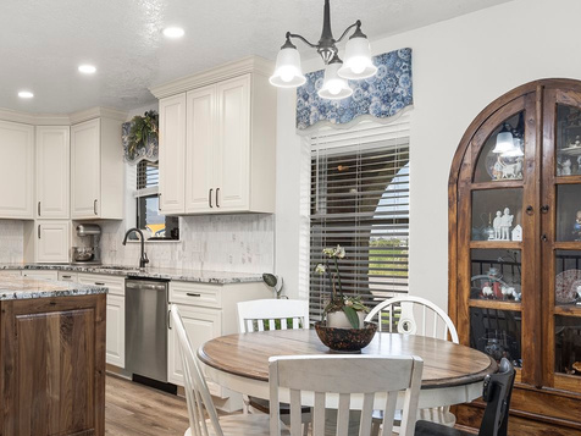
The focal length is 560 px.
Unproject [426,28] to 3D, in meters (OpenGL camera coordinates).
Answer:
(0.81, 1.17, -3.74)

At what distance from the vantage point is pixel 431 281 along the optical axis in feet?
11.8

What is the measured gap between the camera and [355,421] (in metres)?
2.41

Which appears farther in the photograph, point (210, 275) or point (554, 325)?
point (210, 275)

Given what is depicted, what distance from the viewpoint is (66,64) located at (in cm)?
420

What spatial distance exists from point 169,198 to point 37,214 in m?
1.92

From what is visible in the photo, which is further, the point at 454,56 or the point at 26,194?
the point at 26,194

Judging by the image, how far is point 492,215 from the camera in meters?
3.07

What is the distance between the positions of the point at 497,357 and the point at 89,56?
333 centimetres

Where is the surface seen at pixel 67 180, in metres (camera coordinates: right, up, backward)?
(-2.46, 0.41, -5.88)

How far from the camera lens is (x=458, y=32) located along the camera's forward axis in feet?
11.8

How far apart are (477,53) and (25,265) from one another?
182 inches

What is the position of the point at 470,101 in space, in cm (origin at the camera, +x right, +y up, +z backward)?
(102, 67, -353)

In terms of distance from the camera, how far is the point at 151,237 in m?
5.51

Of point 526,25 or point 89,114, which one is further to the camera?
point 89,114

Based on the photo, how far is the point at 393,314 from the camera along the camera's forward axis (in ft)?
11.7

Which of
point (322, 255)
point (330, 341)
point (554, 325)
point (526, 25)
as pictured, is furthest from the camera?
point (322, 255)

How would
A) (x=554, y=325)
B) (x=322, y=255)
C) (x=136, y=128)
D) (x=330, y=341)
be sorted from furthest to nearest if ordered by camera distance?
(x=136, y=128)
(x=322, y=255)
(x=554, y=325)
(x=330, y=341)

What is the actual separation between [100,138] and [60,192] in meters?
0.81

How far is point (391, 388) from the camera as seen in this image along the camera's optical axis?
1.50 meters

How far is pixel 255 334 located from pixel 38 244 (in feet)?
13.0

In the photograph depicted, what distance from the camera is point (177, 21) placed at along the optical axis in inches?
137

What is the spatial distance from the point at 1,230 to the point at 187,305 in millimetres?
2834
